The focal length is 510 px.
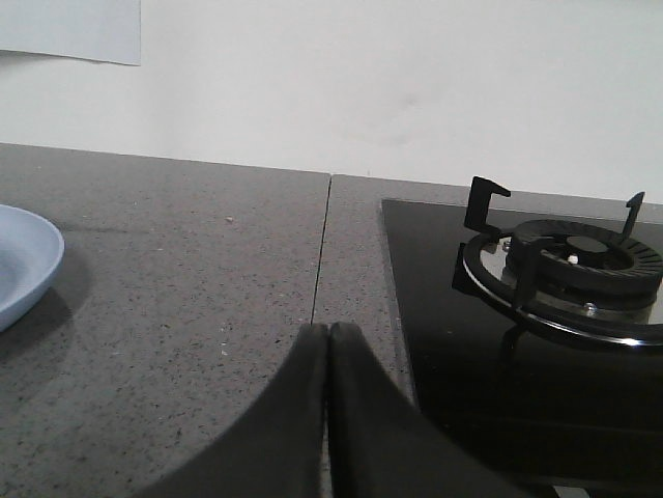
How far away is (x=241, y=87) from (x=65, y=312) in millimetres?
402

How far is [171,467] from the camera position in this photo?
8.09 inches

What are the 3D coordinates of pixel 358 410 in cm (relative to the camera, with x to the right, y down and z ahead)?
(0.4, 2.7, 8.0)

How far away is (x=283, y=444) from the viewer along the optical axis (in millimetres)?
70

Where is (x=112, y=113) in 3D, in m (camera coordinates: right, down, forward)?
(-0.278, -0.155, 0.650)

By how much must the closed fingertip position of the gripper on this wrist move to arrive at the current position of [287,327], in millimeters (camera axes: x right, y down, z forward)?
(-27, 25, 187)

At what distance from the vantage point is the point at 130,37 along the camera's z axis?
24.24 inches

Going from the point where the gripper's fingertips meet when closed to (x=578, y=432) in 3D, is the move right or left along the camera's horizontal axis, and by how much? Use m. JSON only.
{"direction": "right", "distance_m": 0.114}

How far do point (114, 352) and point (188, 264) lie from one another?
112 mm

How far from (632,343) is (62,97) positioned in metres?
0.660

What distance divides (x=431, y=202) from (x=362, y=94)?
0.176 meters

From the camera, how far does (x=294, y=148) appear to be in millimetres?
660

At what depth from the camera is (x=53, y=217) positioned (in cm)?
44.7

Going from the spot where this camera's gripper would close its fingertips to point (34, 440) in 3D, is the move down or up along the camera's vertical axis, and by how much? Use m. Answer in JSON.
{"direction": "down", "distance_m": 0.055}

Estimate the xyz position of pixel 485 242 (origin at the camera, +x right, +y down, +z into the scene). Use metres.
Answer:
(0.134, 0.006, 0.451)

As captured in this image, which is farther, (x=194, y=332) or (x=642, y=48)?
(x=642, y=48)

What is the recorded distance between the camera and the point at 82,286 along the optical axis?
0.335m

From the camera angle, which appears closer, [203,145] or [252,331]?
[252,331]

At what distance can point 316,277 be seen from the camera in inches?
14.74

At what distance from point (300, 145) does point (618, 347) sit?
44.4 centimetres

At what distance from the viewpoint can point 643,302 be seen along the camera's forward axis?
1.169ft

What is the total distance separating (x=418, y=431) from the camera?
0.074m

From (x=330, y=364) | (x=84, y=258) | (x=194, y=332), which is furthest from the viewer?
(x=84, y=258)

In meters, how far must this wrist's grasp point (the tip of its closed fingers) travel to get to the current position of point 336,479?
0.029

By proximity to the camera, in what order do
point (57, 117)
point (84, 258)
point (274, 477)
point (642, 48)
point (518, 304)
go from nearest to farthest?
point (274, 477) → point (518, 304) → point (84, 258) → point (642, 48) → point (57, 117)

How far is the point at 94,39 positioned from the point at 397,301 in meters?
0.507
